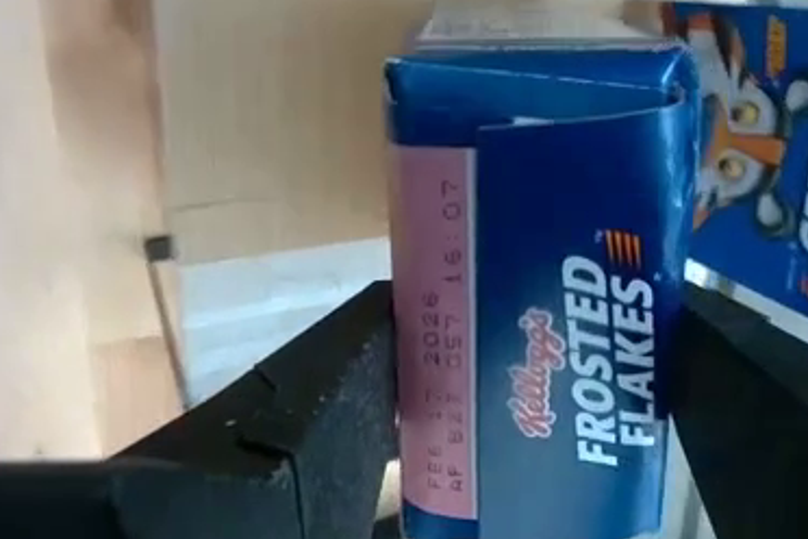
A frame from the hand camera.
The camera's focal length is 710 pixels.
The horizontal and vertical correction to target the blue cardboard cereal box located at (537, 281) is 0.003 m to the left and 0.015 m up.
